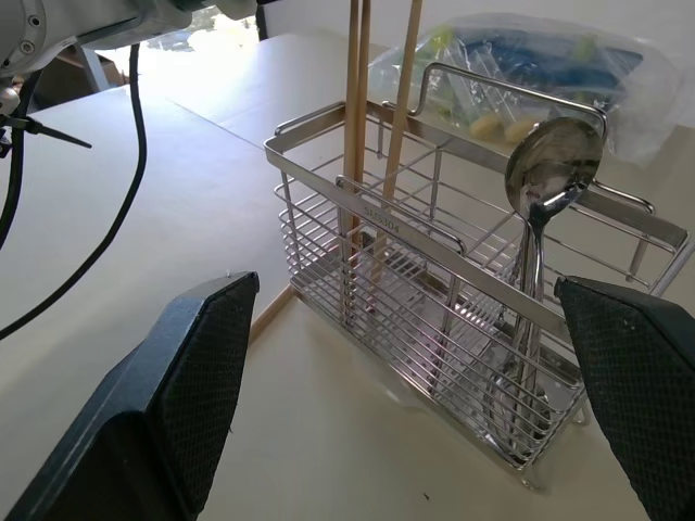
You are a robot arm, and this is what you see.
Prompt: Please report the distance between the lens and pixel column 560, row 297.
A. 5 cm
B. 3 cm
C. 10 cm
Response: C

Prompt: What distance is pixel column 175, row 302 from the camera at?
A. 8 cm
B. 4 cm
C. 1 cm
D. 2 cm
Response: A

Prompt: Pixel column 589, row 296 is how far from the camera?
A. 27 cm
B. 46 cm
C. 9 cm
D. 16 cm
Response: C

